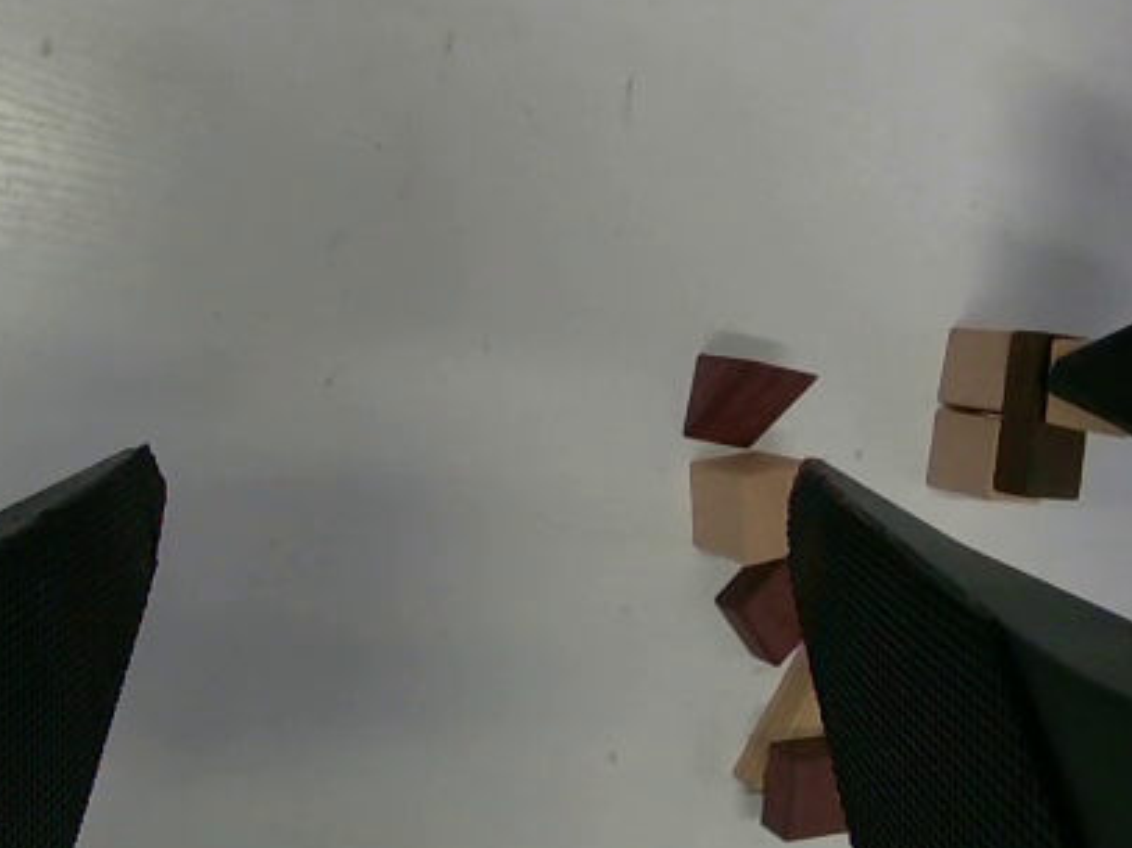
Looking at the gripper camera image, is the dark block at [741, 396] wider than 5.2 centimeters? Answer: Nope
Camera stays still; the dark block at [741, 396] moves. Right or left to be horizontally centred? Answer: Left
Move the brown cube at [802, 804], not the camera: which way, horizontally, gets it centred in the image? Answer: Left
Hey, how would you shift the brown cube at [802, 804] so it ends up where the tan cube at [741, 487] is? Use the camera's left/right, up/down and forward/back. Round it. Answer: Left by 3 centimeters, up by 11 centimeters, back by 2 centimeters
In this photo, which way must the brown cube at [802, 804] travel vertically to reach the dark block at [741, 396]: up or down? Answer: Up
